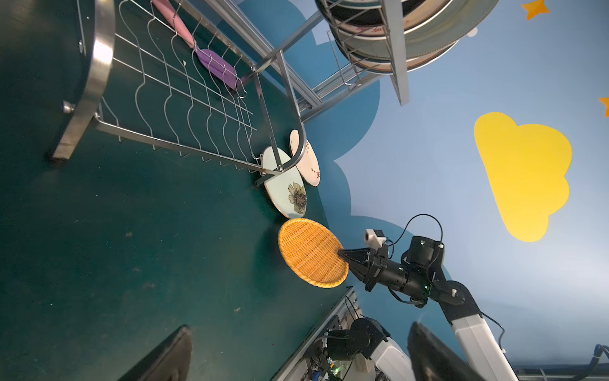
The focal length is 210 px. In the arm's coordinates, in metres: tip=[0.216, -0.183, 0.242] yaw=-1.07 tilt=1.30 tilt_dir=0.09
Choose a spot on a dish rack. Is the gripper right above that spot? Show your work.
Dish rack: pixel (161, 103)
Where the gripper would land: (92, 356)
Offset right in the picture: about -0.056 m, ignoring height (the point only appears right of the landing spot because of the viewpoint)
Offset up in the picture: about 0.311 m
Picture right, in the arm's axes = (cos(yaw), sin(yaw)) = (cos(-1.07), sin(-1.07)) = (0.480, -0.877)
Picture up, in the arm's axes = (-sin(yaw), cos(yaw)) = (0.877, 0.480)
Move = offset right * picture right + offset up * picture up = -0.056 * (0.480, -0.877) + 0.311 * (0.877, 0.480) = (0.246, 0.198) m
New position = tip + move = (0.216, -0.183) + (0.246, 0.198) = (0.462, 0.015) m
Distance to move = sqrt(0.246^2 + 0.198^2) = 0.316 m
Lined up (within 0.02 m)? 0.316 >= 0.02, so no
